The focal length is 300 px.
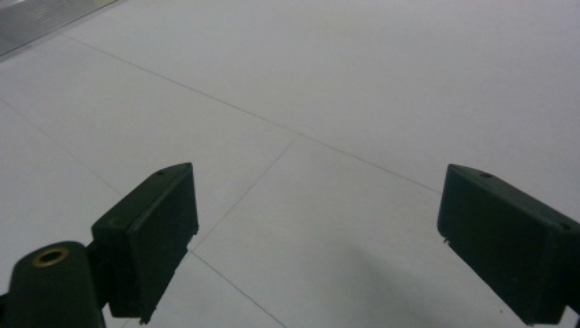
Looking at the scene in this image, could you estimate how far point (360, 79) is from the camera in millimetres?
221

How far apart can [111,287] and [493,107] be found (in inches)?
8.60

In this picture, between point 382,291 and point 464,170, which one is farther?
point 382,291

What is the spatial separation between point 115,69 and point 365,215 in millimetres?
258

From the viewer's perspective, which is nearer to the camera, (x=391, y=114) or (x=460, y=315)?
(x=460, y=315)

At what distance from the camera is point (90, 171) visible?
191mm

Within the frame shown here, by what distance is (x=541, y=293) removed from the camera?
63mm

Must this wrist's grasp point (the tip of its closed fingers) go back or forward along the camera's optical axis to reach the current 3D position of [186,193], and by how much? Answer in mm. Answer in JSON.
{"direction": "back", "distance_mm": 24}

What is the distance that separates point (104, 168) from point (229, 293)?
12.3 cm

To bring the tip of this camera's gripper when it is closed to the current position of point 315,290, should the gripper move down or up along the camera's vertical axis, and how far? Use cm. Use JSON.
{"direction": "down", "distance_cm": 4.9}

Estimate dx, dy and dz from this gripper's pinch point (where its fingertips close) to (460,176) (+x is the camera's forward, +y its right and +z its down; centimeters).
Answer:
(-2.8, 4.0, -0.3)

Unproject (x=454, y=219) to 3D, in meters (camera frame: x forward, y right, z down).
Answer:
(0.088, 0.049, 0.017)

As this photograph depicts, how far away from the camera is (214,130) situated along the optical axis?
0.203 m

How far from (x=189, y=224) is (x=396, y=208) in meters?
0.103

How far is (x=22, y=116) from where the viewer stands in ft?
0.781

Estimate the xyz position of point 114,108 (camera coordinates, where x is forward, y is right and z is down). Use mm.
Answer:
(232, -138, -43)

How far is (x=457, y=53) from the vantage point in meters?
0.229

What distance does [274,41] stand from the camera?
27.2 cm

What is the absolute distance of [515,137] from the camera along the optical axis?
0.171 metres

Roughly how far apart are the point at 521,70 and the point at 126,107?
0.962 ft

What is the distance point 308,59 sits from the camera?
0.247m

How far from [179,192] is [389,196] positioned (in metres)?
0.110

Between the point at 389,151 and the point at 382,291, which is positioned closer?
the point at 382,291

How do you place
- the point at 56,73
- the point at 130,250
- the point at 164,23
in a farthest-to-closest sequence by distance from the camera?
the point at 164,23 > the point at 56,73 > the point at 130,250

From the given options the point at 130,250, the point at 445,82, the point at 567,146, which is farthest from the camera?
the point at 445,82

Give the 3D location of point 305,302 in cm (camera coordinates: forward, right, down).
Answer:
(12.6, 0.7, 5.9)

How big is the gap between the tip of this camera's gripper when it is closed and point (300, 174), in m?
0.058
